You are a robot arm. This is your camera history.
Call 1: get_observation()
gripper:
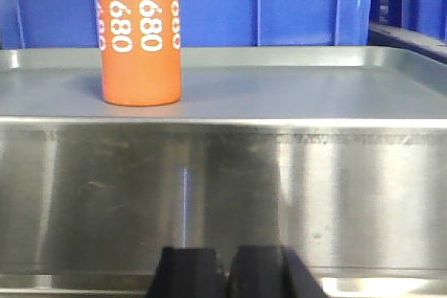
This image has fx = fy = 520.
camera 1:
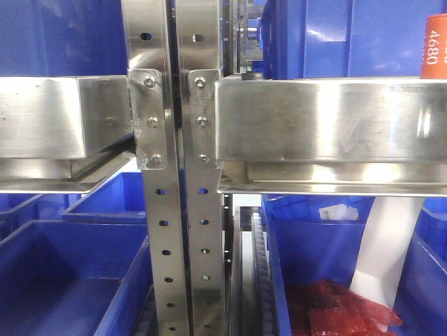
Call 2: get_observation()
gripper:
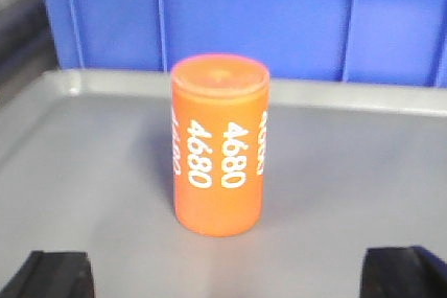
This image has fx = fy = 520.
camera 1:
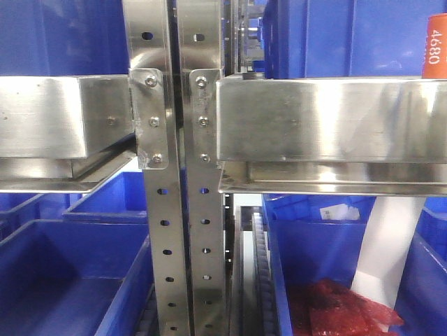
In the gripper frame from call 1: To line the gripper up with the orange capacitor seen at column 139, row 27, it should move 4.2 cm left and 2.8 cm up.
